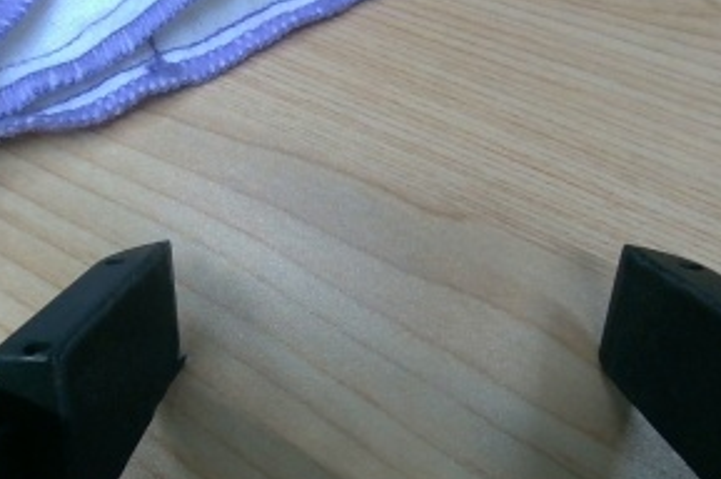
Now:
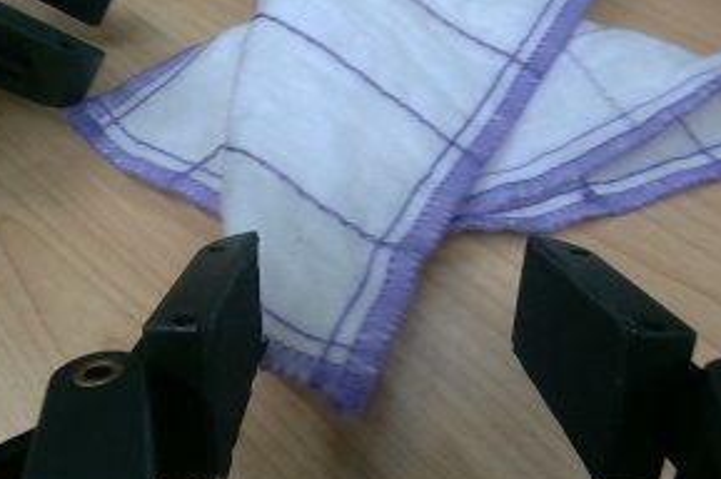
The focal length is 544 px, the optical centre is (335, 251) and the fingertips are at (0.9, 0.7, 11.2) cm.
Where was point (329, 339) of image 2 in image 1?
out of view
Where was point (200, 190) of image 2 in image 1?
out of view
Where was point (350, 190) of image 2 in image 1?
out of view
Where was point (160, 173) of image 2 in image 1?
out of view
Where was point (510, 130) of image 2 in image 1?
[37, 3]
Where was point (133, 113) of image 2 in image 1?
out of view
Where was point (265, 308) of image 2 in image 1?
out of view
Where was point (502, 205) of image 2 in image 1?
[29, 101]
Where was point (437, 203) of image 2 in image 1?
out of view
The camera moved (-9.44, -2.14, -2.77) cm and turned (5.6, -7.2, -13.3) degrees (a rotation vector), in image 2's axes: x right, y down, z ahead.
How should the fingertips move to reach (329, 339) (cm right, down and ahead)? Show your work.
Match in image 1: out of view, so can't triangulate
Estimated depth: about 12.2 cm
Right of the camera = (x - centre x) * depth / focal length = (329 - 335) * 12.2 / 544 = -0.1 cm
Down from the camera = (y - centre y) * depth / focal length = (339 - 251) * 12.2 / 544 = 2.0 cm
From the fingertips = (right, down, depth) - fingertips = (-0.1, 2.0, 12.2) - (0.9, 0.7, 11.2) = (-1.0, 1.3, 1.0) cm
Would closing now pinch that exact spot? maybe
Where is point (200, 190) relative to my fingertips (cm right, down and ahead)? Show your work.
Match in image 1: out of view, so can't triangulate
Estimated depth: about 16.3 cm
Right of the camera = (x - centre x) * depth / focal length = (200 - 335) * 16.3 / 544 = -4.0 cm
Down from the camera = (y - centre y) * depth / focal length = (190 - 251) * 16.3 / 544 = -1.8 cm
From the fingertips = (right, down, depth) - fingertips = (-4.0, -1.8, 16.3) - (0.9, 0.7, 11.2) = (-4.9, -2.5, 5.1) cm
Would closing now pinch that exact spot? no
